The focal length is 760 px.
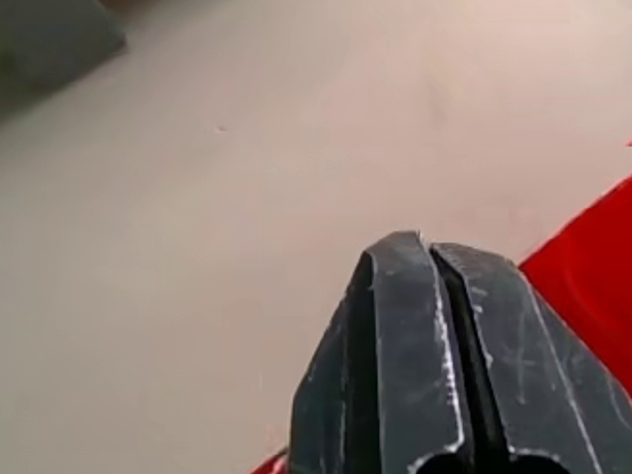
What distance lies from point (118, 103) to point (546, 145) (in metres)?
0.155

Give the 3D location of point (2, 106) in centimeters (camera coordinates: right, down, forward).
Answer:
(-11.9, -5.0, 30.1)

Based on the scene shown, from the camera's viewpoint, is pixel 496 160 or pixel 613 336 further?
pixel 496 160

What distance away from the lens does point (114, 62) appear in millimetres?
294

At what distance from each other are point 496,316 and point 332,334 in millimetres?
17

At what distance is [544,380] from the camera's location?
0.225ft

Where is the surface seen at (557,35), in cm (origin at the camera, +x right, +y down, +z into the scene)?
(7.5, -6.2, 22.9)

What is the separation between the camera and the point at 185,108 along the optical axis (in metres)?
0.268

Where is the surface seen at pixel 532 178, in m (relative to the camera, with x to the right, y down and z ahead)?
(0.059, -0.016, 0.204)

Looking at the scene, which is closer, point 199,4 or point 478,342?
point 478,342

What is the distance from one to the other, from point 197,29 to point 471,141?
0.123 m

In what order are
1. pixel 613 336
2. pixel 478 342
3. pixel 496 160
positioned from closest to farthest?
pixel 478 342, pixel 613 336, pixel 496 160

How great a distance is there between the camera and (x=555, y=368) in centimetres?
7.0

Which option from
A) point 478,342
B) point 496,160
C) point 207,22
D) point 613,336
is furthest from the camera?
point 207,22

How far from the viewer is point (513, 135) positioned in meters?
0.214

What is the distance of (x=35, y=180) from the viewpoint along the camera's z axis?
275 millimetres

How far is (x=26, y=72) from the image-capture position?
0.305 meters

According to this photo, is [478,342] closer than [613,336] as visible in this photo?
Yes

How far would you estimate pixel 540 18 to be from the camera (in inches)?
9.28

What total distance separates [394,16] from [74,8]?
0.125m

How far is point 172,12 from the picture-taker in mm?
298

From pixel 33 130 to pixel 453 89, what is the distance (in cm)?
15.6

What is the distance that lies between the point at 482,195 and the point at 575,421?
146mm
